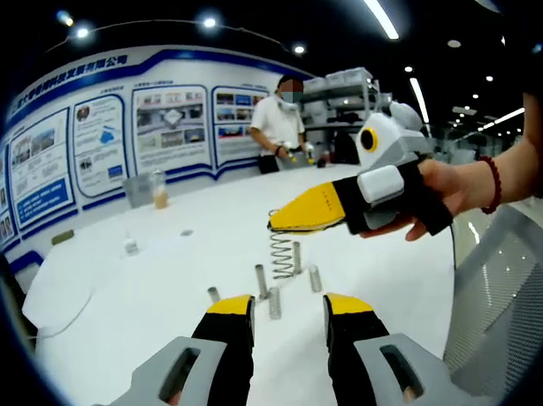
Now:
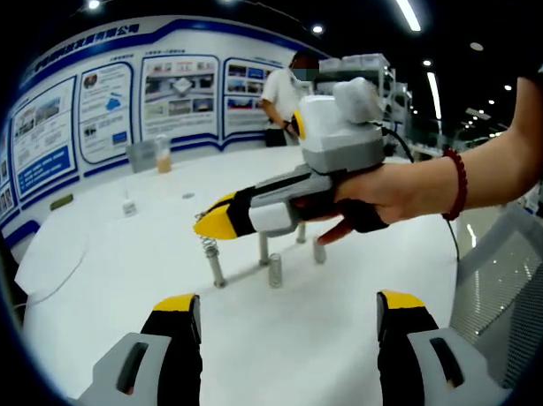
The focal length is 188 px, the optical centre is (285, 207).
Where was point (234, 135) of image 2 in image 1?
[227, 164]
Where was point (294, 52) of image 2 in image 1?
[279, 75]
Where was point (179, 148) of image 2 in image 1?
[174, 180]
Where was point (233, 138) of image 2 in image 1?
[226, 166]
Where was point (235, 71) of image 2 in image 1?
[223, 100]
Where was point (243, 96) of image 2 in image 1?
[233, 124]
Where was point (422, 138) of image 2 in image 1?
hidden
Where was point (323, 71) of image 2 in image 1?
[308, 91]
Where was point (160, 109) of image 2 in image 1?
[153, 142]
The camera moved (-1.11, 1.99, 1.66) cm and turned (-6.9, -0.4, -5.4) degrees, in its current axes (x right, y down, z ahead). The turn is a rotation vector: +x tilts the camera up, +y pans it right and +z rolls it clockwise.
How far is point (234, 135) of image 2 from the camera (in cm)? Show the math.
Match in image 1: (227, 164)
Lens distortion: too large to triangulate
Depth: about 229.0 cm
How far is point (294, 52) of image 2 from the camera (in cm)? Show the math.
Match in image 1: (279, 75)
Lens distortion: too large to triangulate
Depth: about 230.9 cm
